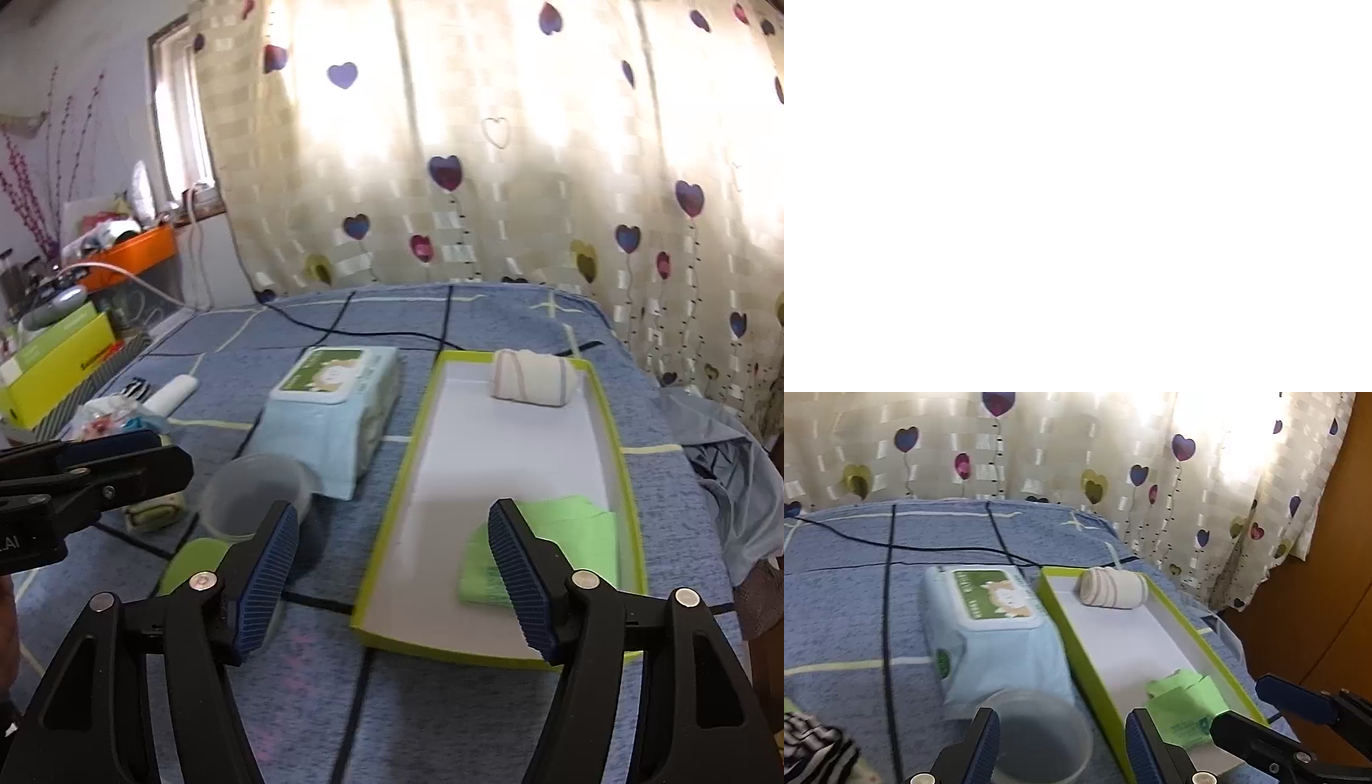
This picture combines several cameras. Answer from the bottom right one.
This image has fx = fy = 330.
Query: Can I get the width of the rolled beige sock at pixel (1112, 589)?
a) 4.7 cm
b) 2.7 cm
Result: a
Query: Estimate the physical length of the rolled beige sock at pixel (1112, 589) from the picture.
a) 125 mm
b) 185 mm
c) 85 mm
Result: c
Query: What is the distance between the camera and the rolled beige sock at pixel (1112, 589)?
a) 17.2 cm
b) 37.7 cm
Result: b
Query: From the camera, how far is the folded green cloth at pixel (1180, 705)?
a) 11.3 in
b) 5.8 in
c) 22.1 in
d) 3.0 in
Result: a
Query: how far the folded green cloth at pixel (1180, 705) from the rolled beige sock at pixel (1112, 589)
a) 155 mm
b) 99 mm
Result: a
